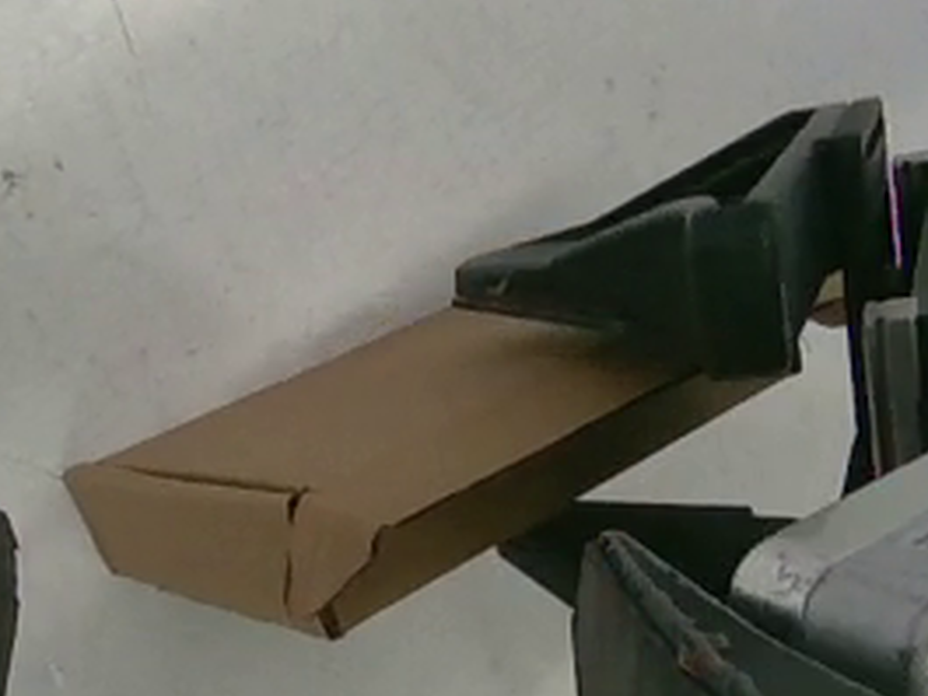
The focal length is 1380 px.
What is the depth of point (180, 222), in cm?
30.5
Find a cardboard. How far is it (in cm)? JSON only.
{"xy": [316, 501], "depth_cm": 21.8}
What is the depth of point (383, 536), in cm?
20.5
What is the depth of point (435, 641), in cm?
33.8
